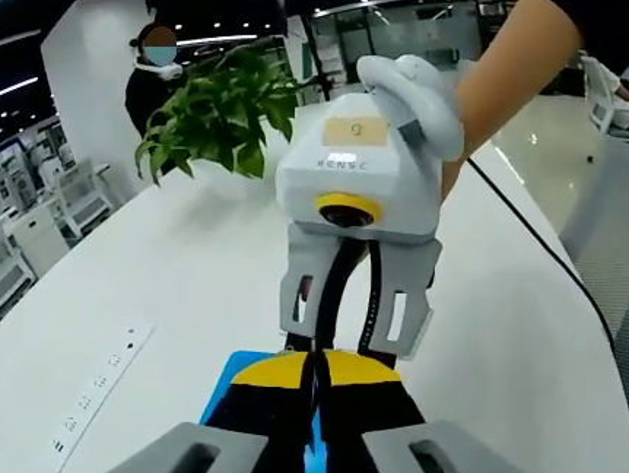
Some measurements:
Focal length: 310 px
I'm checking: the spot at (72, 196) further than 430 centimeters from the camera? No.
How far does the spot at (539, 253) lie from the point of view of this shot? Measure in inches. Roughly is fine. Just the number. 13
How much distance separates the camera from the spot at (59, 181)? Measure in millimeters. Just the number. 1950
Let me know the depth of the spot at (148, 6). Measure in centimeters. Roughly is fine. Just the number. 261
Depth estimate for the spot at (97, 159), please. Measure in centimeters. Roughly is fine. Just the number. 265
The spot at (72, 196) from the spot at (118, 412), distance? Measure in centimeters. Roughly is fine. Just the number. 267
